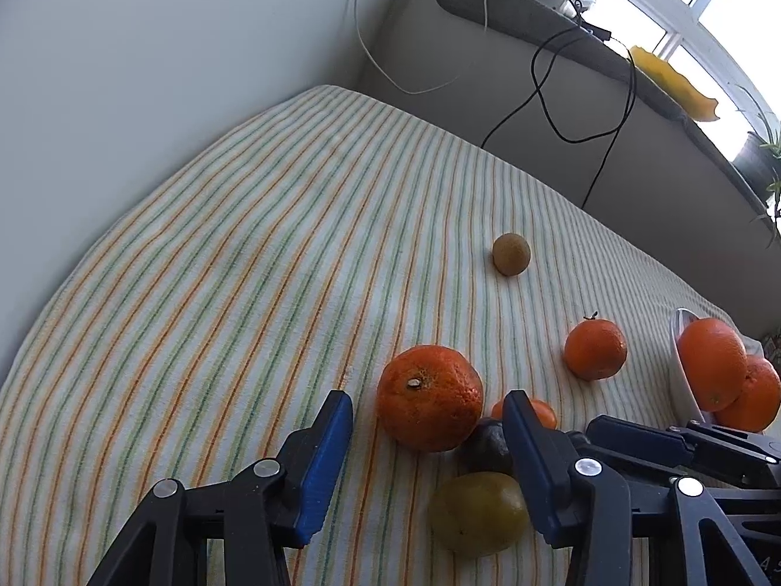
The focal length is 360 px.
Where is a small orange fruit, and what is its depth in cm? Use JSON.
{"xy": [429, 391], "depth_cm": 11.1}
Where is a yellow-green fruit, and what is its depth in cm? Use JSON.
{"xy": [479, 515], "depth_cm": 9.6}
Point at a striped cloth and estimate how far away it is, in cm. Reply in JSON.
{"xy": [325, 238], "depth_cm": 17.1}
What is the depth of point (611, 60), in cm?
37.4
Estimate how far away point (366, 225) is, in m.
0.191
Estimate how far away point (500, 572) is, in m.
0.105
